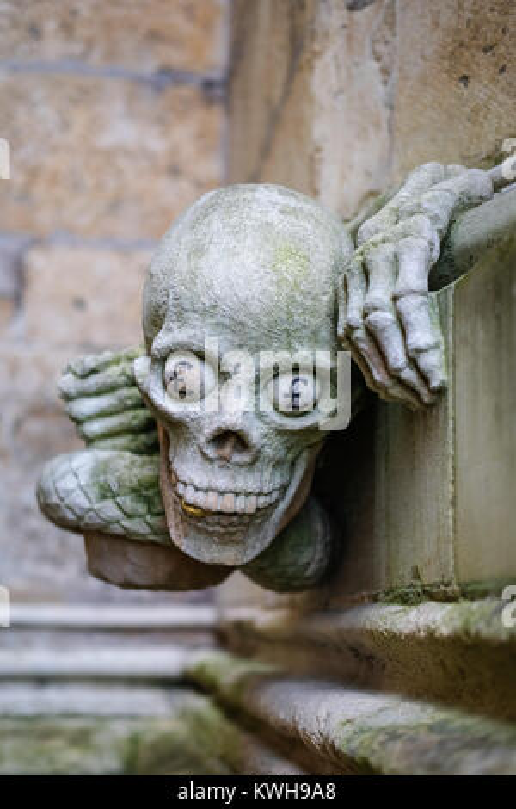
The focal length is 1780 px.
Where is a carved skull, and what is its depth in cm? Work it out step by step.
Pixel: (250, 310)
Endpoints: (215, 561), (257, 186)
Size in pixels = √((257 - 215)² + (561 - 186)²) = 377 px
True size ≈ 30.1 cm
Depth = focal length × true size / size in pixels = 1780 × 30.1 / 377 = 142.1 cm
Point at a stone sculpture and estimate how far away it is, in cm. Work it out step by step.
Pixel: (251, 456)
Endpoints: (93, 574), (427, 164)
Size in pixels = √((427 - 93)² + (574 - 164)²) = 529 px
True size ≈ 42.5 cm
Depth = focal length × true size / size in pixels = 1780 × 42.5 / 529 = 143.0 cm
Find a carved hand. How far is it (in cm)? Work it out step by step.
Pixel: (403, 283)
Endpoints: (380, 396), (432, 164)
Size in pixels = √((432 - 380)² + (396 - 164)²) = 238 px
True size ≈ 18.1 cm
Depth = focal length × true size / size in pixels = 1780 × 18.1 / 238 = 135.4 cm
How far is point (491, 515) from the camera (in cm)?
127.9
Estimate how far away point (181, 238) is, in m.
1.459
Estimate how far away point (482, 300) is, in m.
1.306
